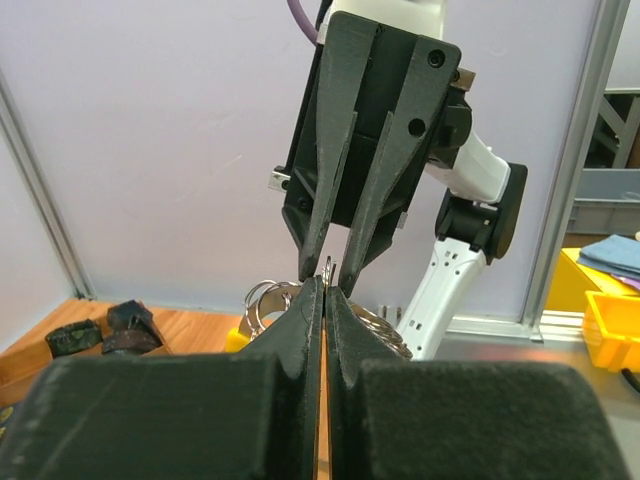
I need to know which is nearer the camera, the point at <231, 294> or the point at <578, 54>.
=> the point at <578, 54>
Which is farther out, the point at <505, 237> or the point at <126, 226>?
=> the point at <126, 226>
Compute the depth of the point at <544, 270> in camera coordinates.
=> approximately 27.6 inches
